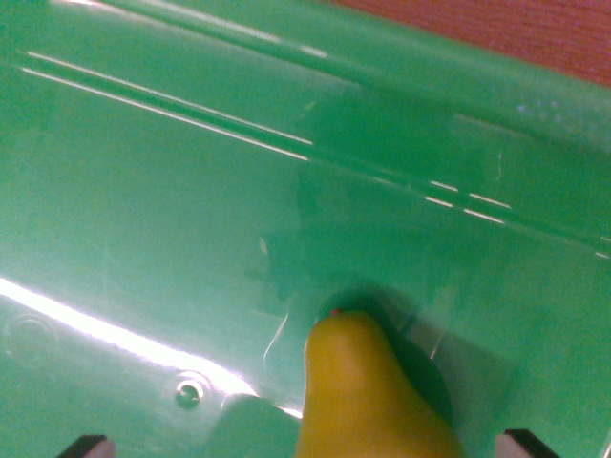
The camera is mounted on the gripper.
> Which of these is closer to the viewer: point [113, 275] or the yellow pear-shaped fruit seen at [368, 396]?
The yellow pear-shaped fruit seen at [368, 396]
> Give me the range from the camera to the green tray seen at [162, 239].
0.250 m
> Please verify whether the lens is less than 0.6 m from point [527, 371]. Write 1 for yes and 0 for no.
1
> How far is point [362, 279] from me, looking through this camera?
0.243 m
> Please report the distance between the lens and point [391, 369].
0.218 m
> Next, the distance between point [113, 275] and the green tray seen at [162, 239].
0.028 m
> How far is point [491, 277] from me, looking through this camera?
0.237 m
